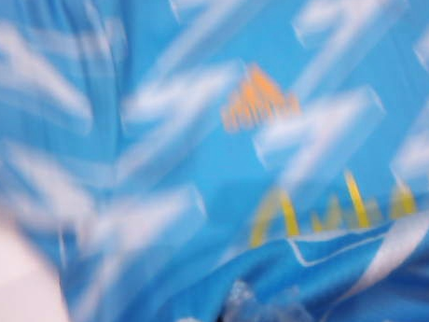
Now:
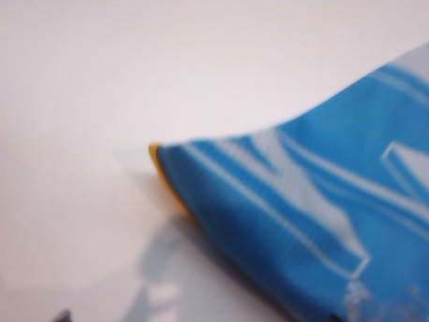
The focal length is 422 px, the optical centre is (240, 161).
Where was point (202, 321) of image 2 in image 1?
out of view
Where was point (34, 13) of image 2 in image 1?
out of view
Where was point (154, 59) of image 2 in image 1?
out of view
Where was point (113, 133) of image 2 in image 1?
out of view
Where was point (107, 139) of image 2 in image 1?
out of view
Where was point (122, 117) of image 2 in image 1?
out of view
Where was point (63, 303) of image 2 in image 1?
out of view
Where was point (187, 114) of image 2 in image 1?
out of view
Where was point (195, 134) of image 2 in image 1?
out of view
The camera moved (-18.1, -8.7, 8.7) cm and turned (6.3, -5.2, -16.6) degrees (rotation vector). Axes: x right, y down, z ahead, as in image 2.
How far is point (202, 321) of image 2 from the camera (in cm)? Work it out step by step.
In image 1: out of view, so can't triangulate
Estimated depth ≈ 17.7 cm
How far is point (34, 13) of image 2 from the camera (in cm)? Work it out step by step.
In image 1: out of view, so can't triangulate
Estimated depth ≈ 22.9 cm
